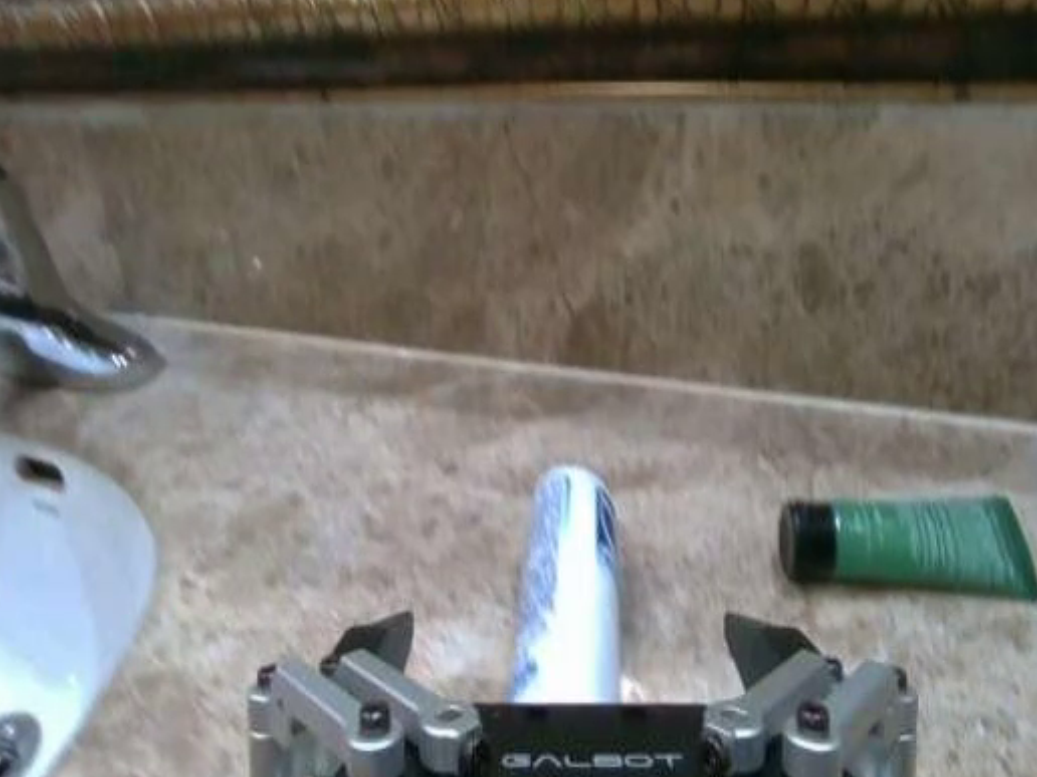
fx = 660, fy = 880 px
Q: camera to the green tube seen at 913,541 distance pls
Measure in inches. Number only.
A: 10.4
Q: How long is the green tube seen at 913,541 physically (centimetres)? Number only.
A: 10.3
